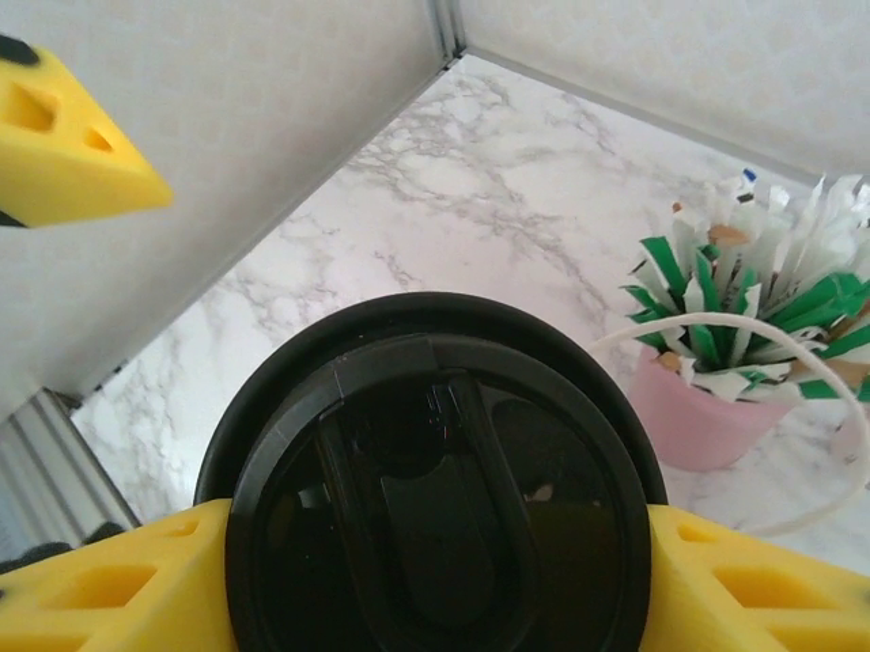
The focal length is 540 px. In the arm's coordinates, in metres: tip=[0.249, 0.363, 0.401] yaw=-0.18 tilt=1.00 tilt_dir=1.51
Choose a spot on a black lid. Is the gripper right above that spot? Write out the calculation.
Black lid: at (437, 489)
Going straight down, the gripper lands at: (437, 533)
Offset right in the image ≈ 0.002 m
Offset up in the image ≈ 0.004 m
Image right, in the arm's axes = (cos(yaw), sin(yaw)) = (cos(-0.18), sin(-0.18)) = (0.984, -0.179)
Image up, in the arm's axes = (-sin(yaw), cos(yaw)) = (0.179, 0.984)
Move = offset right · image right + offset up · image up = 0.002 · (0.984, -0.179) + 0.004 · (0.179, 0.984) = (0.003, 0.004) m
Goal = tip + move = (0.249, 0.363) + (0.003, 0.004) = (0.252, 0.367) m
Distance to move = √(0.003² + 0.004²) = 0.005 m
Lined up (within 0.02 m)? 0.005 < 0.02, so yes
